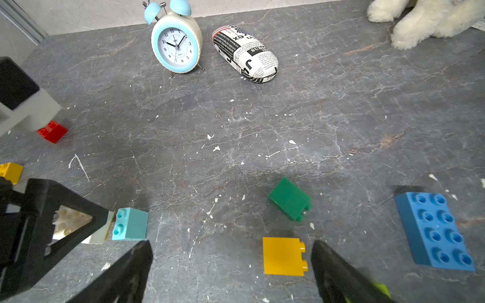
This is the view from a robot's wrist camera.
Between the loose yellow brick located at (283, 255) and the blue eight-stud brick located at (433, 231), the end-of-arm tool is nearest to the loose yellow brick.
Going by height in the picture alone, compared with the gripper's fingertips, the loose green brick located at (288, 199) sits higher.
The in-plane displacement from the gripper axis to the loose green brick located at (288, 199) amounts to 6 cm right and 5 cm down.
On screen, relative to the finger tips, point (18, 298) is lower.
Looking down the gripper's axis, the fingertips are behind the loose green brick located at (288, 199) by 9 cm.
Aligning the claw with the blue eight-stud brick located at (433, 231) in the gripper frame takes 19 cm right and 5 cm down.
